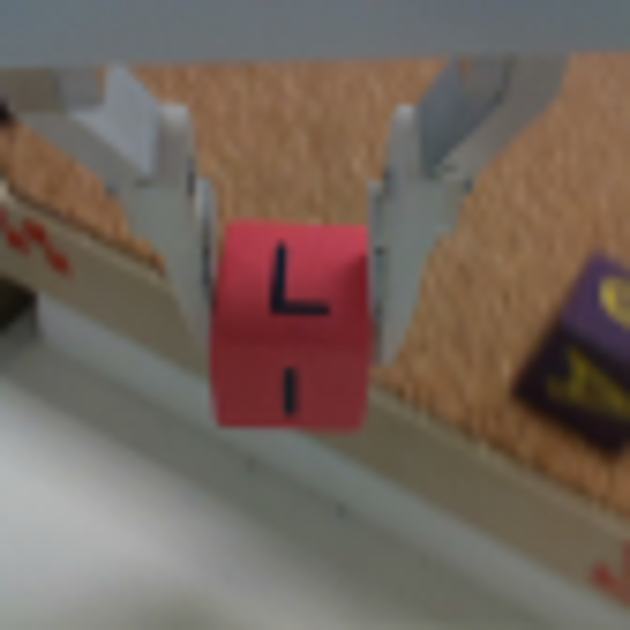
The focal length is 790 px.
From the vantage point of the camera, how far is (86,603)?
277 millimetres

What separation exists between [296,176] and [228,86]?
0.164 ft

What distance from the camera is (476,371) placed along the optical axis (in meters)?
0.236

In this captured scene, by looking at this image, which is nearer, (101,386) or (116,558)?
(116,558)

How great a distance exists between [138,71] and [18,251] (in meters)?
0.084

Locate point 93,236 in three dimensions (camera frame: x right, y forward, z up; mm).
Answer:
(-69, 238, 24)

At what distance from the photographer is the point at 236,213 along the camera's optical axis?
25.5 centimetres

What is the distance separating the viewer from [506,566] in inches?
11.46

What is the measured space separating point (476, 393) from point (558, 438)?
2.6cm

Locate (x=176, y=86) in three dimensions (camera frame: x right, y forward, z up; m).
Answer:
(-0.053, 0.287, 0.084)

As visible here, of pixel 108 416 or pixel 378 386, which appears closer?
pixel 378 386

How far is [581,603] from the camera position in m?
0.285

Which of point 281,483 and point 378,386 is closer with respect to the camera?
point 378,386

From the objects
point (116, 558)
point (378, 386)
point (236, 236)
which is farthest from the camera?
point (116, 558)

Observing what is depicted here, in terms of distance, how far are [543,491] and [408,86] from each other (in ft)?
0.562

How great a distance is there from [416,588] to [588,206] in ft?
0.523

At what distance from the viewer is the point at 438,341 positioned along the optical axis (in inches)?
9.46

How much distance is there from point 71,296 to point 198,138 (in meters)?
0.069

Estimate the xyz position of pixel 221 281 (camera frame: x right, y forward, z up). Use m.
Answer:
(-0.024, 0.186, 0.008)

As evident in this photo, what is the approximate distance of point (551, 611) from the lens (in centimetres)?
29.7

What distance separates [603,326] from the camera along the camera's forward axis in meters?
0.210

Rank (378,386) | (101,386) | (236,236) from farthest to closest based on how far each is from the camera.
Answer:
(101,386) > (378,386) > (236,236)

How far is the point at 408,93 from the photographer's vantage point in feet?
1.022
